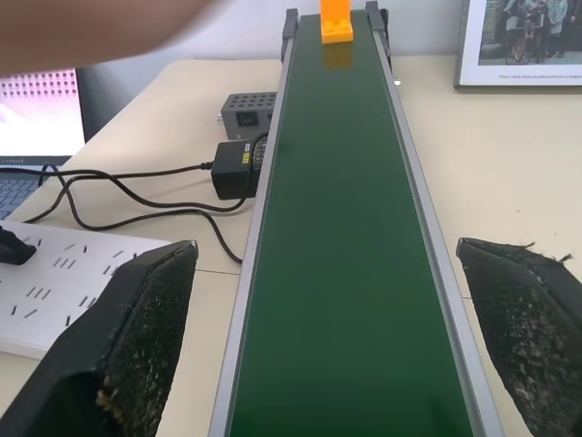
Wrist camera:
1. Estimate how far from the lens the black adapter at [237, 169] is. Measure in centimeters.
32.1 cm.
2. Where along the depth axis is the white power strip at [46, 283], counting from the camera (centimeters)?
25.4 cm.
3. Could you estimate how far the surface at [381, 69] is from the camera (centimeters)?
33.2 cm.
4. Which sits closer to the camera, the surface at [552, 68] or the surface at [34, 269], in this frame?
The surface at [34, 269].
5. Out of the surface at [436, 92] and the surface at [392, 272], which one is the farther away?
The surface at [436, 92].
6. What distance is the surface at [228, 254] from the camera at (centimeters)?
28.5 cm.
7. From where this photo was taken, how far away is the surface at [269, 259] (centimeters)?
18.4 cm.
